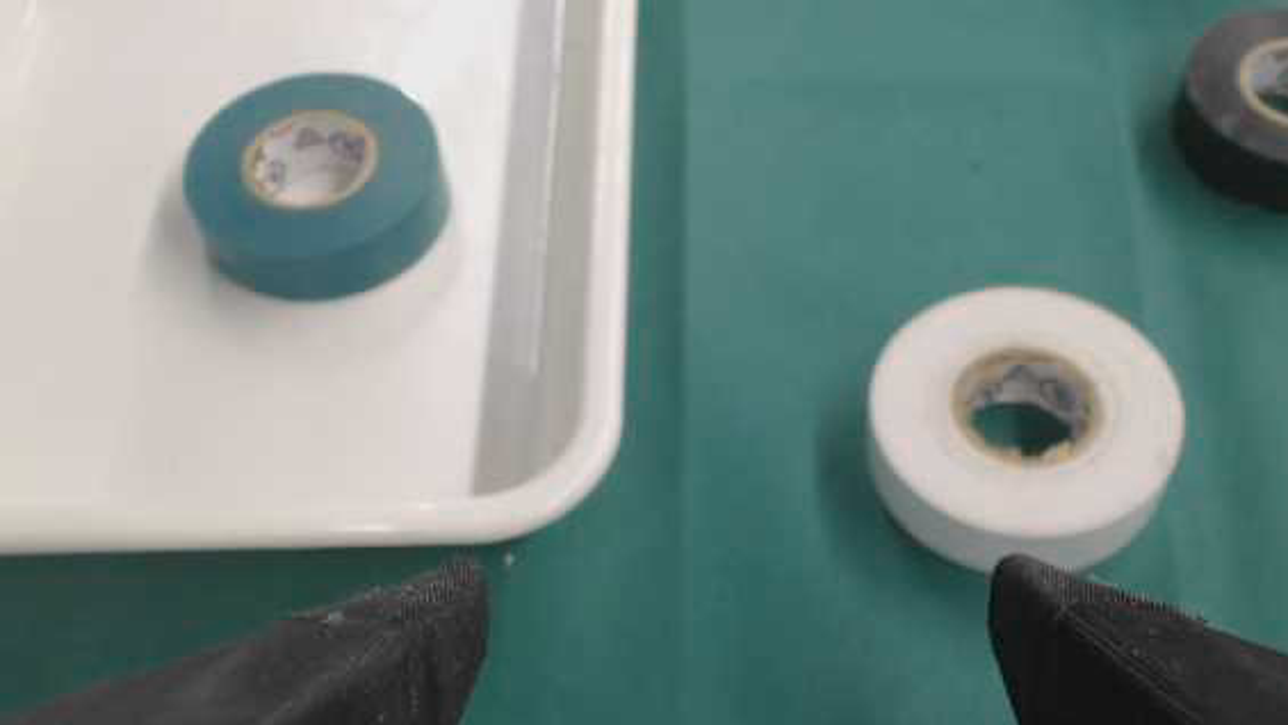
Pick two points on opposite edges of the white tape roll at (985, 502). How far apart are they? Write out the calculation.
True span ≈ 7.5 cm
Edges: (871, 428), (1181, 428)
Span in the image = 1181 - 871 = 310 px
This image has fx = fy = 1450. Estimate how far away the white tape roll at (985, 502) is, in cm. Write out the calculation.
Depth = focal length · true span / span in the image = 1450 · 7.5 / 310 = 35.1 cm
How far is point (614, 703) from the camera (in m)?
0.337
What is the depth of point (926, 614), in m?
0.347
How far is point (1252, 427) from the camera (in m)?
0.372
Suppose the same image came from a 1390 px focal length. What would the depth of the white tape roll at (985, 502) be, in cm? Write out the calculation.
Depth = focal length · true span / span in the image = 1390 · 7.5 / 310 = 33.6 cm
